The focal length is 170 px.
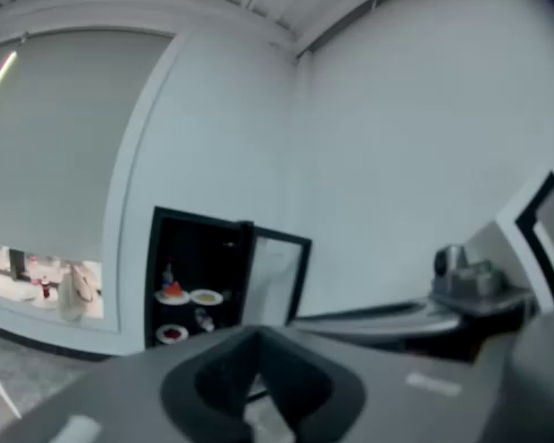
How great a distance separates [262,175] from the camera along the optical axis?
115.6cm

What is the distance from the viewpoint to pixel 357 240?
29.12 inches

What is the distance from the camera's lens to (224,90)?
1018 millimetres

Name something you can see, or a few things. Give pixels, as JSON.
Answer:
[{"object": "blind-covered window", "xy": [42, 144]}]

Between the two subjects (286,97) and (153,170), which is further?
(286,97)

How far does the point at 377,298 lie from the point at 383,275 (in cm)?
9.5

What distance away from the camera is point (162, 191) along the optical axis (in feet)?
2.69

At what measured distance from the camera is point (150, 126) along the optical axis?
2.546 ft

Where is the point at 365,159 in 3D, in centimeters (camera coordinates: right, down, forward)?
(43.3, -30.8, 78.6)

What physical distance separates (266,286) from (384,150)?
86.0 centimetres

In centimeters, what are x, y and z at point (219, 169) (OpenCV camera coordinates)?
(-35.0, -32.6, 99.6)

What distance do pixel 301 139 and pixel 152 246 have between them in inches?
43.69

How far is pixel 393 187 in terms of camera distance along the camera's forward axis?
664 millimetres

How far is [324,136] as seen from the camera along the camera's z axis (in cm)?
100.4

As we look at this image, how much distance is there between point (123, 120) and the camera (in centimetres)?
70.8

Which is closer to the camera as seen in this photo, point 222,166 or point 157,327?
point 157,327

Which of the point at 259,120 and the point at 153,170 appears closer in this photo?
the point at 153,170

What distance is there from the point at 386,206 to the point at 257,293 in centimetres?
70.3
